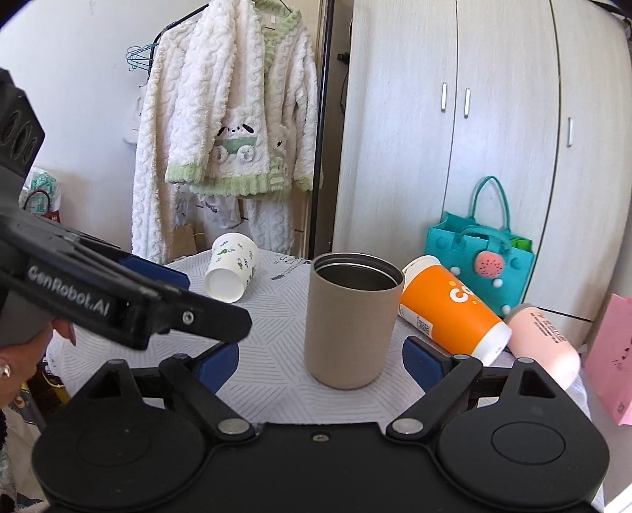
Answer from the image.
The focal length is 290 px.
- Depth to the orange cup near column 452, row 310, please.
- 282 mm, roughly.
- Does the pink cup near column 543, row 341 appear closer to the camera than the fluffy white robe near column 233, row 130 in this picture?
- yes
- What's the z-distance of point column 204, row 50 from the camera?
- 526 mm.
- Camera-to-point column 298, row 281 range?
- Depth: 426 mm.
- Compute the depth of point column 168, row 339 in camera coordinates.
- The depth is 279 mm.
- Distance of point column 391, row 352 from camera < 420 mm?
- yes
- closer to camera: point column 282, row 262 or point column 542, row 271?
- I'd say point column 282, row 262.
- Measure the orange cup near column 452, row 310 to the pink cup near column 543, row 341, straight line.
- I get 114 mm.
